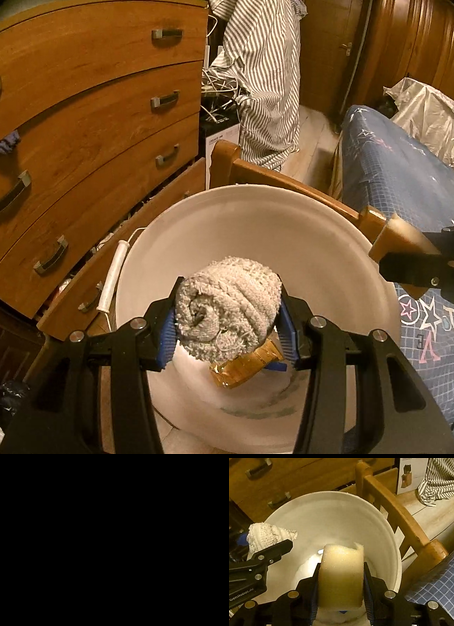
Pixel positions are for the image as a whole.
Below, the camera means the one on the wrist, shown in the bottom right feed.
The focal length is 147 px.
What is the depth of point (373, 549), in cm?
23.9
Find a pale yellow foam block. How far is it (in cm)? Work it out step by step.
Pixel: (342, 572)
Endpoints: (318, 576), (363, 577)
Span in the image = √((363 − 318)² + (577 − 576)²) = 45 px
Real span ≈ 3.2 cm
Distance = focal length × real span / span in the image = 147 × 3.2 / 45 = 10.5 cm
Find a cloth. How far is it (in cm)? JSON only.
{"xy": [266, 534], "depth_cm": 15.8}
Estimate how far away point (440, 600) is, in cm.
16.2
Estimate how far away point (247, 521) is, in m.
0.625
